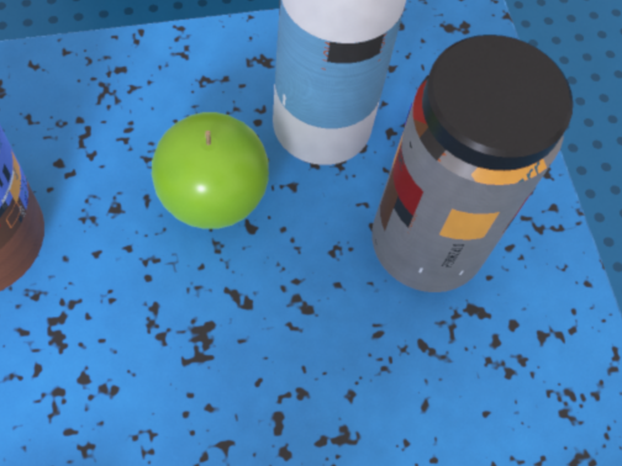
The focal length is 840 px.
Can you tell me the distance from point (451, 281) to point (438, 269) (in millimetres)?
20

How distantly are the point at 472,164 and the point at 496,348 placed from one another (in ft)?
0.488

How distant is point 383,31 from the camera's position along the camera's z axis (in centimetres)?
39.0

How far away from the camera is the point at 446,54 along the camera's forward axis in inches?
13.58

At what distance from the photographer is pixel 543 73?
34.5cm

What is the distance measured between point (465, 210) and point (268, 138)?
16.6cm

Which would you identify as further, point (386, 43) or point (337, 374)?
point (337, 374)

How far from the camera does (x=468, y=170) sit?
13.51 inches

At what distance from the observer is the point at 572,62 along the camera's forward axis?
1.535m

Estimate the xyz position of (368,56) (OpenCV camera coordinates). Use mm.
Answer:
(28, -85, 402)

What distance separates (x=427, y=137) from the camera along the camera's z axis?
34.8 centimetres

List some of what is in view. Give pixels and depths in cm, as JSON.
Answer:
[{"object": "jar", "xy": [469, 159], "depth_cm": 33.6}]

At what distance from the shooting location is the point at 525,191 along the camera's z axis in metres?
0.360

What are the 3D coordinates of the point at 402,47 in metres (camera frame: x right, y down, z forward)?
(0.058, -0.118, 0.532)

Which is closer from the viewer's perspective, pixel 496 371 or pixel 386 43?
pixel 386 43

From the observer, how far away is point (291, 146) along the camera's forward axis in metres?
0.485

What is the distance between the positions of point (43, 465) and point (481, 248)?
0.786ft
